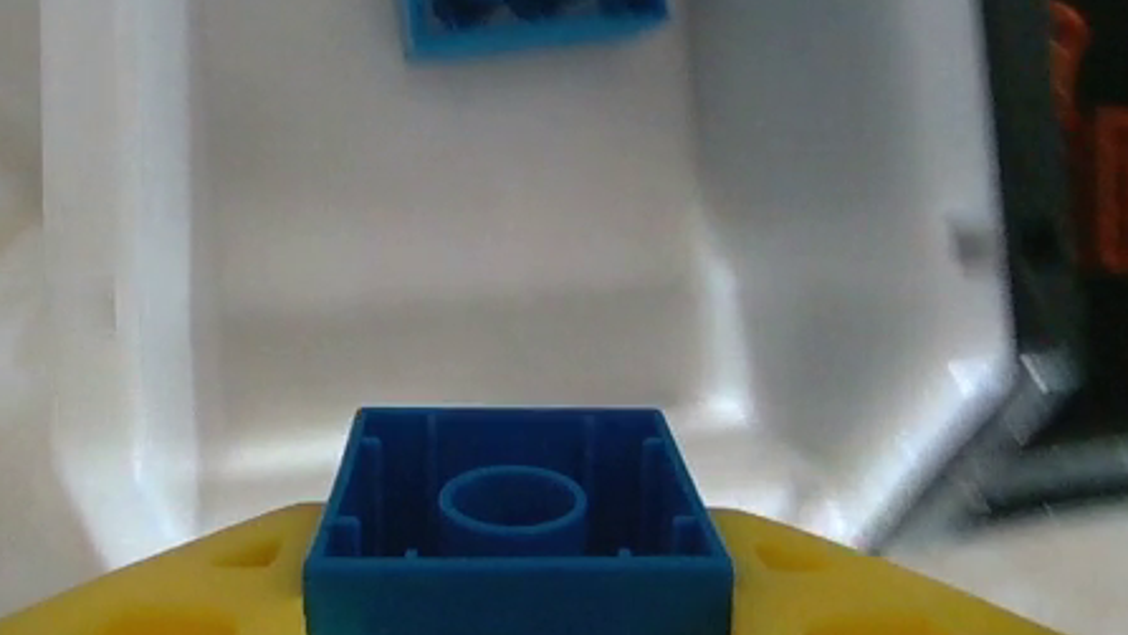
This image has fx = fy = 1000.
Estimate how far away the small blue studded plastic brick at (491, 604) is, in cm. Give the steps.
True size: about 2.9 cm
Edge pixels: (304, 604), (729, 604)
Apparent size = 729 - 304 = 425 px
Distance = focal length * true size / apparent size = 1000 * 2.9 / 425 = 6.8 cm
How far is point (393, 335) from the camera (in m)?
0.195
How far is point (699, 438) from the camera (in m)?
0.197
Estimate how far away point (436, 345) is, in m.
0.196
